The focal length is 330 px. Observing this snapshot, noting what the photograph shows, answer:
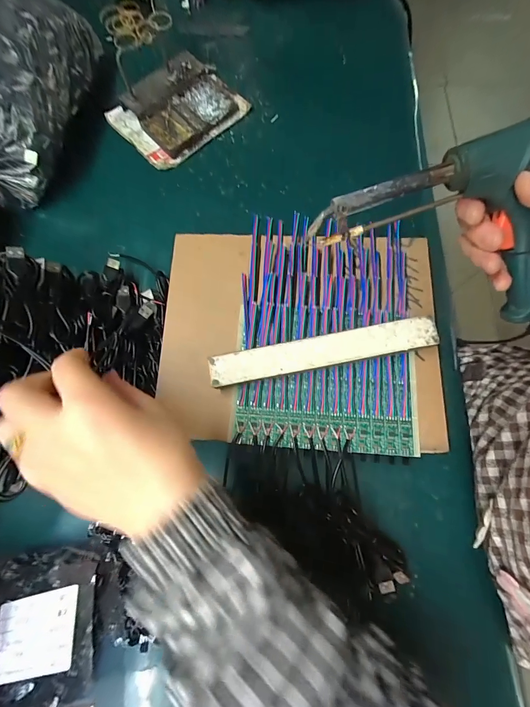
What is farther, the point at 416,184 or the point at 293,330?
the point at 293,330

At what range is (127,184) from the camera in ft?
1.339

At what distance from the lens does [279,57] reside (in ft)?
1.544

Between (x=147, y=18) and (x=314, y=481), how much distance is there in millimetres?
651

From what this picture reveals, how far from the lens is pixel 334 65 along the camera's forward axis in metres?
0.534

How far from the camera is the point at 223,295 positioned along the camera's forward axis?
13.44 inches

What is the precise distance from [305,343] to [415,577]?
0.741ft

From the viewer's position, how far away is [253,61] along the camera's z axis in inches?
18.02

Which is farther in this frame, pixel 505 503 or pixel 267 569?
pixel 505 503

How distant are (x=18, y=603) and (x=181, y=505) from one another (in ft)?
0.692

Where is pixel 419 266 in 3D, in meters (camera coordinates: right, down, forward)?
(0.155, -0.087, 0.329)

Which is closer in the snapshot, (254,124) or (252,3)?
(254,124)

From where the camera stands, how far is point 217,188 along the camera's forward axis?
398 mm

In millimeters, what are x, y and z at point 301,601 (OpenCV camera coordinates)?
(20, 139, 183)

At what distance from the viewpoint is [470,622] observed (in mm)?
282

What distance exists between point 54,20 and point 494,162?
465mm

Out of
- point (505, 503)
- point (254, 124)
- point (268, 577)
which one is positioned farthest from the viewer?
point (254, 124)

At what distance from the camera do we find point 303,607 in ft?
0.599

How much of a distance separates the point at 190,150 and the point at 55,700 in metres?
0.548

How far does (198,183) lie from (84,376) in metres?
0.303

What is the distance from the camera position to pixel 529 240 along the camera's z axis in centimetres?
23.7

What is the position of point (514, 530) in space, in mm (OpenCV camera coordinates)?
(167, 118, 220)

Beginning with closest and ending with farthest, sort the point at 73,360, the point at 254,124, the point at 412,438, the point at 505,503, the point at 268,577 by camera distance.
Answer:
the point at 268,577
the point at 73,360
the point at 505,503
the point at 412,438
the point at 254,124
